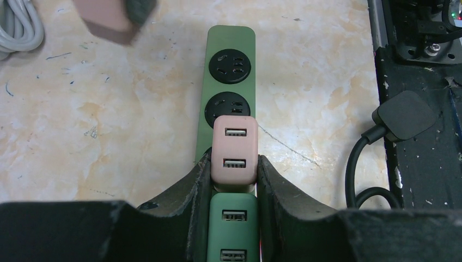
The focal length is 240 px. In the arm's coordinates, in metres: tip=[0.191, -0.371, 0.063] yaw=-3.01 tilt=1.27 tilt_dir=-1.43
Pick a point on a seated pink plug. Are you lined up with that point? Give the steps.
Seated pink plug: pixel (234, 150)
Where the gripper would land, going straight down: (234, 161)
Error right in the image ~ 0.000 m
Error up in the image ~ -0.001 m
Image right, in the arm's axes = (cos(yaw), sin(yaw)) = (cos(-3.01), sin(-3.01)) = (-0.991, -0.131)
Image up, in the arm's axes = (-sin(yaw), cos(yaw)) = (0.131, -0.991)
Move = error right * image right + error up * image up = 0.000 * (-0.991, -0.131) + (-0.001) * (0.131, -0.991) = (0.000, 0.001) m
Target = tip + move = (0.191, -0.371) + (0.000, 0.001) = (0.191, -0.370) m
Length of the move = sqrt(0.000**2 + 0.001**2) = 0.001 m
Lined up (within 0.02 m)? 0.001 < 0.02, so yes
